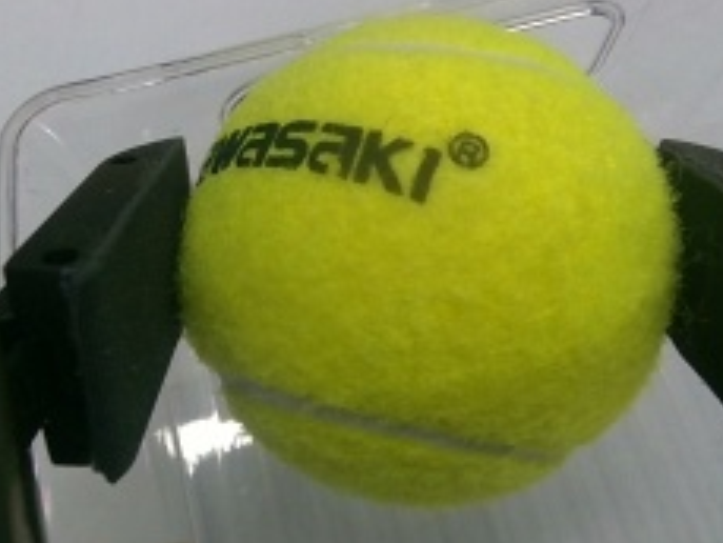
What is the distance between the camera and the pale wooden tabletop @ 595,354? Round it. No pale wooden tabletop in view
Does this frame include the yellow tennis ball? Yes
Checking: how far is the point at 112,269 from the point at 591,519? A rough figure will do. Roughly 126 millimeters
